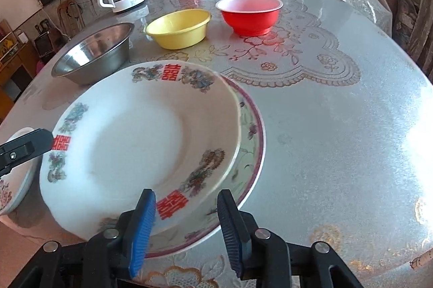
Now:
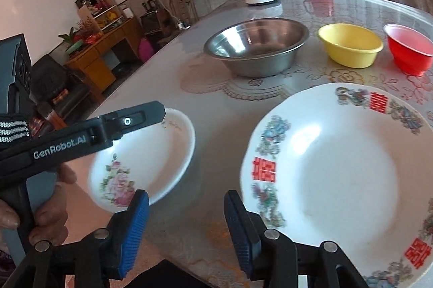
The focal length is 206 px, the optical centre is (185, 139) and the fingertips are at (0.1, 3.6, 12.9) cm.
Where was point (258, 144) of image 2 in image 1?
[61, 125]
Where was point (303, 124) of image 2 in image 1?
[100, 105]
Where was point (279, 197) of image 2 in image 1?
[67, 161]
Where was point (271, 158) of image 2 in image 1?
[68, 134]
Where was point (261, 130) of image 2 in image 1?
[66, 115]
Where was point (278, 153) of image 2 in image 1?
[74, 130]
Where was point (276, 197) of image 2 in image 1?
[64, 161]
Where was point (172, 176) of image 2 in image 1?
[23, 180]
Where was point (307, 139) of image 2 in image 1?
[103, 116]
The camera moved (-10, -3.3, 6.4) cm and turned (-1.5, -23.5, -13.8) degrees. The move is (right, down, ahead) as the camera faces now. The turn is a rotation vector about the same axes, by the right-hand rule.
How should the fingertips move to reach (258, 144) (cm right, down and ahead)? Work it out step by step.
Same point in image 1: (61, 125)
Lens distortion: too large to triangulate
Depth ≈ 16.5 cm
Right of the camera ≈ 6.1 cm
Down from the camera ≈ 0.4 cm
Offset = (right, down, depth) − fingertips = (6.1, 0.4, 16.5) − (0.1, 3.6, 12.9) = (6.0, -3.2, 3.6) cm
Between the fingers? no
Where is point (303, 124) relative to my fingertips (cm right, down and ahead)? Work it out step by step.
Same point in image 1: (100, 105)
Lens distortion: too large to triangulate
Depth ≈ 16.9 cm
Right of the camera ≈ 10.9 cm
Down from the camera ≈ -1.4 cm
Offset = (right, down, depth) − fingertips = (10.9, -1.4, 16.9) − (0.1, 3.6, 12.9) = (10.8, -5.0, 4.0) cm
Between the fingers? no
